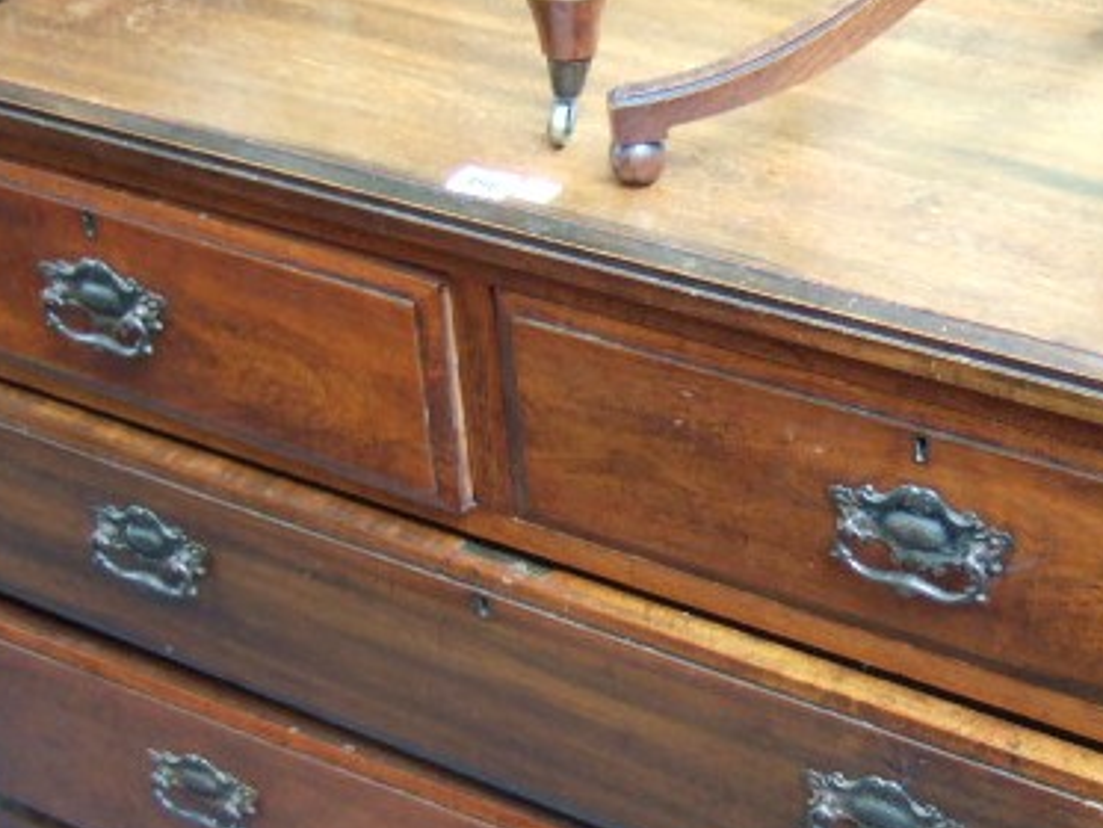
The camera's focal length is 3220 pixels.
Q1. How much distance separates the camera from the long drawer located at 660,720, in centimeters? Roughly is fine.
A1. 192 centimeters.

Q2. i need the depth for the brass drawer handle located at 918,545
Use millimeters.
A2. 1752 millimeters.

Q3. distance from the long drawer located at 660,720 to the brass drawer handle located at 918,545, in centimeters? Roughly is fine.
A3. 24 centimeters.

